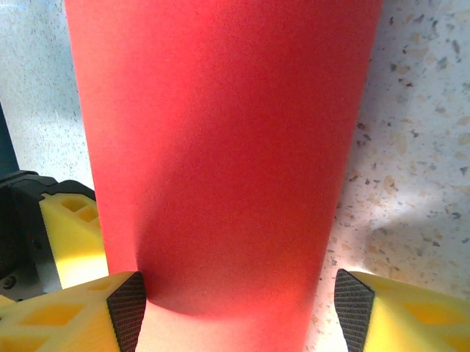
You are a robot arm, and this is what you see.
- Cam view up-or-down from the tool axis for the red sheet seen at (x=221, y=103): Up.
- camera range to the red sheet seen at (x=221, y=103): 6.3 centimeters.
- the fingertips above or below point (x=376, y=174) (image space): Below.
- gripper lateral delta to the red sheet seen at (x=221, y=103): Left 0.5 centimeters.
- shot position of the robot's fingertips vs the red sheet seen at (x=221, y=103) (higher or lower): Lower.
